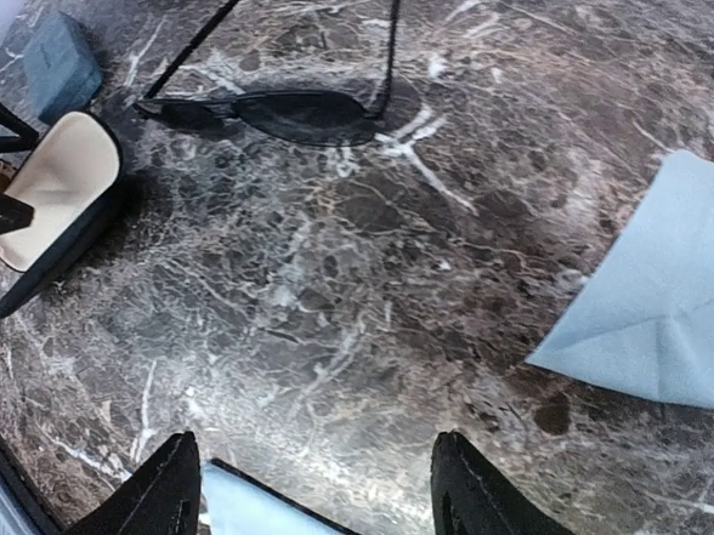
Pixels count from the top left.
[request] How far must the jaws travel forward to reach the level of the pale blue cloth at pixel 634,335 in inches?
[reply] ~1.3 in
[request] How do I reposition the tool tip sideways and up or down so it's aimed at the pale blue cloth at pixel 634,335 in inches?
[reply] 4.7 in right, 0.1 in up
